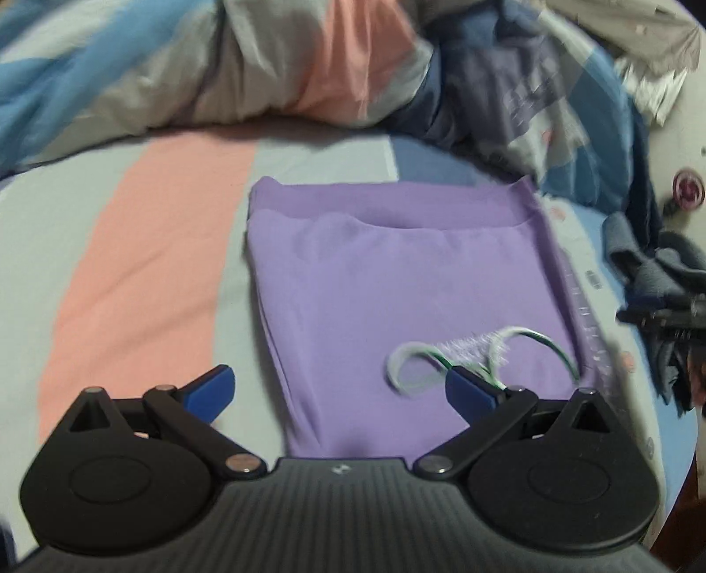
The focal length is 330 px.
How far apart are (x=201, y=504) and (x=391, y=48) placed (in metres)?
0.394

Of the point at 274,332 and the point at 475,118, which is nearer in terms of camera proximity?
the point at 274,332

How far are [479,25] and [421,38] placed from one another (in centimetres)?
7.8

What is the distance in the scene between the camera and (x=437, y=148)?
0.411 meters

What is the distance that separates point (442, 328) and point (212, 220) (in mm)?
207

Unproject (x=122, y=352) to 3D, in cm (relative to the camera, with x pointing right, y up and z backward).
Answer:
(-14.5, -4.3, -17.8)

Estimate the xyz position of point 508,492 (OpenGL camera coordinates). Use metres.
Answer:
(0.032, -0.039, -0.047)

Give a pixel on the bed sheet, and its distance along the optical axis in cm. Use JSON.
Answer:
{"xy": [146, 265], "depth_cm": 21.6}

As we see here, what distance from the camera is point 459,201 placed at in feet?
1.151

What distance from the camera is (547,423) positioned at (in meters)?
0.077

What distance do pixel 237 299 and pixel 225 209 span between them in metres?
0.091

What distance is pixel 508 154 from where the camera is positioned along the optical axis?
377 millimetres

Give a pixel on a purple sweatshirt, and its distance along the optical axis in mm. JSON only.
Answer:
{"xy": [397, 287], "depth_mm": 256}

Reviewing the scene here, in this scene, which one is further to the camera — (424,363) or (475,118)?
(475,118)

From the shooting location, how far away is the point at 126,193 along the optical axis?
24.6 cm

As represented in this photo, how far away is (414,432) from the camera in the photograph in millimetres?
198

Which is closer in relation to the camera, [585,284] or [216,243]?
[216,243]

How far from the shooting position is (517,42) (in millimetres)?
289

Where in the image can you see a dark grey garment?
[653,282]

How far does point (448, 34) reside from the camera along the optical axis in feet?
0.966
